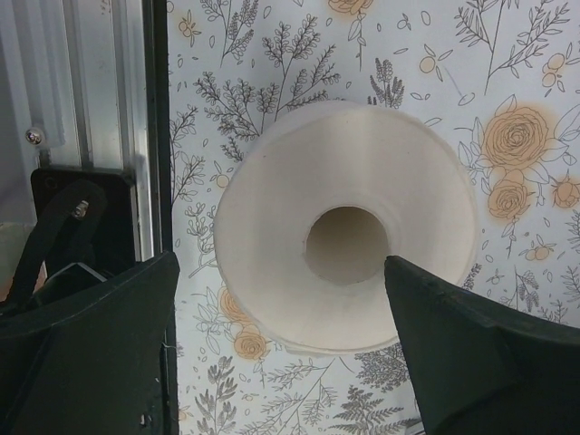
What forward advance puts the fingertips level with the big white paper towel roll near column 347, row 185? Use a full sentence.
Depth-wise, along the approach, the big white paper towel roll near column 347, row 185 lies in front of the fingers by 1.7 centimetres.
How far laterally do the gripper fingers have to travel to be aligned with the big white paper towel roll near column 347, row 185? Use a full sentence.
The lateral shift required before the jaws line up with the big white paper towel roll near column 347, row 185 is 2.6 centimetres right.
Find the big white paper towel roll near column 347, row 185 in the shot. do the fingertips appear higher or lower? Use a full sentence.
In the shot, the fingertips appear lower than the big white paper towel roll near column 347, row 185.
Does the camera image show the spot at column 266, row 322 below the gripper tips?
Yes.
